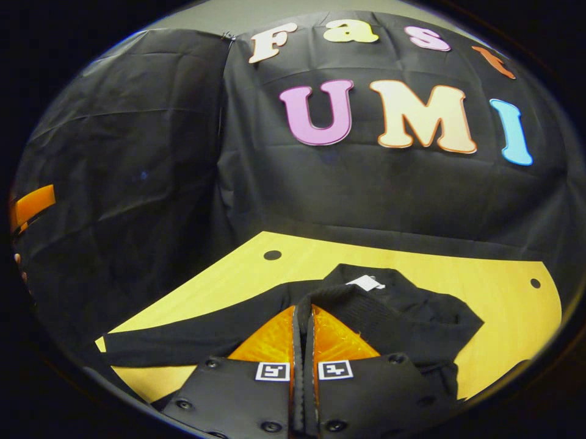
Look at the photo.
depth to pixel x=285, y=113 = 726 mm
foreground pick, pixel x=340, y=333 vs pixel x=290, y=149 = pixel x=340, y=333
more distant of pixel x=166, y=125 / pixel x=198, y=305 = pixel x=166, y=125
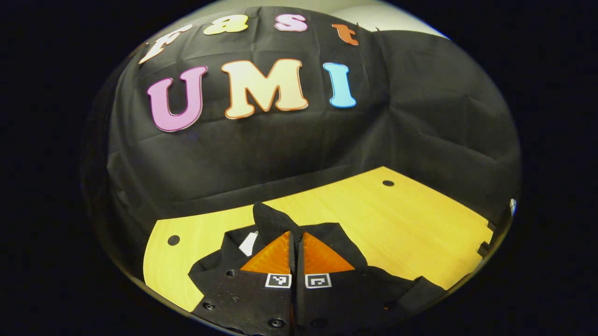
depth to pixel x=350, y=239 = 304 mm
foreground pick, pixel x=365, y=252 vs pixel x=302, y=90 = pixel x=365, y=252
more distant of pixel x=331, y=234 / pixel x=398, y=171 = pixel x=398, y=171
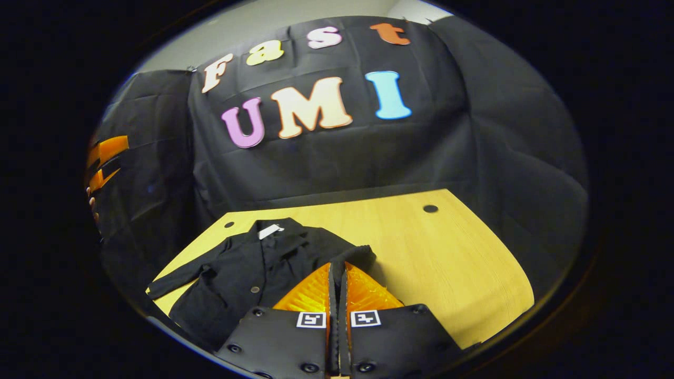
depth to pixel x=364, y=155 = 786 mm
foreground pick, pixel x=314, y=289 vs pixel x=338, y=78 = pixel x=314, y=289
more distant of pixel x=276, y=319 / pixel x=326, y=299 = pixel x=326, y=299
